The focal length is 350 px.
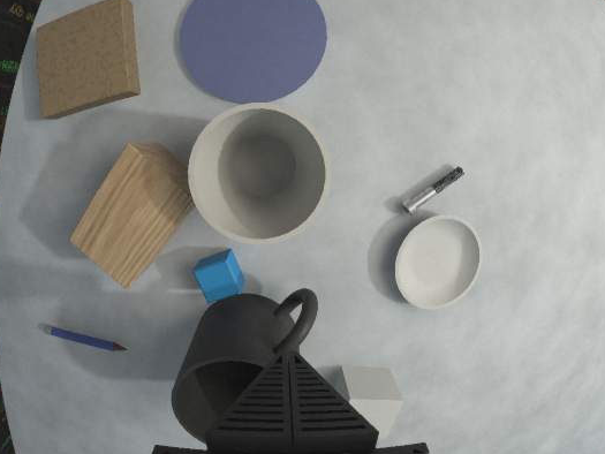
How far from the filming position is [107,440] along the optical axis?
0.984 feet

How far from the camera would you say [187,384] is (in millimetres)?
219

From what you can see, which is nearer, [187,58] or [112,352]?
[187,58]

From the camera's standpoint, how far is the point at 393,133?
24.6 cm

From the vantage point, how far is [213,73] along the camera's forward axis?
0.224m

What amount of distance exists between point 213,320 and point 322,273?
89 mm

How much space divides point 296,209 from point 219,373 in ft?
0.548

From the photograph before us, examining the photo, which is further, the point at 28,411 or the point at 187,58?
the point at 28,411

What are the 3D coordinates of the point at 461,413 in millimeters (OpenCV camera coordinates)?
(176, 198, 318)

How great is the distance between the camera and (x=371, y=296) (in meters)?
0.275

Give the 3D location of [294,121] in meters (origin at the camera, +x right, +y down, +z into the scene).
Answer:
(-0.004, -0.053, 0.170)

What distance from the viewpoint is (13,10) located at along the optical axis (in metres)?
0.373

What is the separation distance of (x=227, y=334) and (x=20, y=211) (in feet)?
0.714

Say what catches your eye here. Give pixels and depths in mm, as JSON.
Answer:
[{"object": "mug", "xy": [235, 339], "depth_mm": 201}, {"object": "cup", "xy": [259, 173], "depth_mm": 243}, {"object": "bolt", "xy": [431, 191], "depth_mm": 248}, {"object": "cube", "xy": [219, 275], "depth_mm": 234}, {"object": "block", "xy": [135, 211], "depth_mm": 189}, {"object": "coaster", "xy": [252, 37], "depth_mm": 220}]

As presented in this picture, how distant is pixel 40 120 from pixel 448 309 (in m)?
0.380

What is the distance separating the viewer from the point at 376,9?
22.3 cm

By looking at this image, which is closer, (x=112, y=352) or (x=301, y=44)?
(x=301, y=44)

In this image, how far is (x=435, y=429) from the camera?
0.320m
